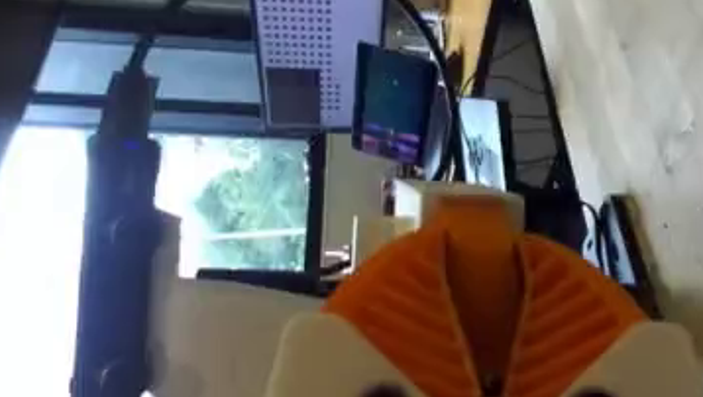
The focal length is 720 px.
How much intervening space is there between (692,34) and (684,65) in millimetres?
19

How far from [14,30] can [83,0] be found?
31.8cm

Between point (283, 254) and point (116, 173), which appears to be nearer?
point (116, 173)

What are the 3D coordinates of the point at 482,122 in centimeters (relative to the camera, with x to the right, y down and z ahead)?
(16.0, -9.3, 86.8)

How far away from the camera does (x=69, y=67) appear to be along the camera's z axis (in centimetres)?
346.5

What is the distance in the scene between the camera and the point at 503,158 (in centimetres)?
78.8

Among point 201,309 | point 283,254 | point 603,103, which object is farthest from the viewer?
point 283,254

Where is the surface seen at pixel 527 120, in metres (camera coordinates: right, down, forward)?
(0.686, -0.305, 2.749)

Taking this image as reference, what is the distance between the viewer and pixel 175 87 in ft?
12.022

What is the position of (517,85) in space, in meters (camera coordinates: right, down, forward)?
(0.664, -0.455, 2.824)

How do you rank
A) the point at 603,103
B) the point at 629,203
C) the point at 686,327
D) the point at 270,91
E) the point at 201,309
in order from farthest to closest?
the point at 270,91 → the point at 603,103 → the point at 629,203 → the point at 686,327 → the point at 201,309

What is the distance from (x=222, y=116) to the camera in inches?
142.36

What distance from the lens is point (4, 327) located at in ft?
8.955

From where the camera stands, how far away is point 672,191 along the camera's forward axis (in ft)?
1.395

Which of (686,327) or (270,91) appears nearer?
(686,327)

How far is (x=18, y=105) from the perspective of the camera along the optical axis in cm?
320.3

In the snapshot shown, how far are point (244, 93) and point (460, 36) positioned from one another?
197.9 centimetres

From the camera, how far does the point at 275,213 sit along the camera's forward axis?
3400 millimetres

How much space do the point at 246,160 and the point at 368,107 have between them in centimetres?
138.4

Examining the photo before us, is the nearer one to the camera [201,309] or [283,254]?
[201,309]

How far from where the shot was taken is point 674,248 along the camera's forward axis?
1.373ft

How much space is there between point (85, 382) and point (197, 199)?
3.124m

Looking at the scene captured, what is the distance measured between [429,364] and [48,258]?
2.976 m
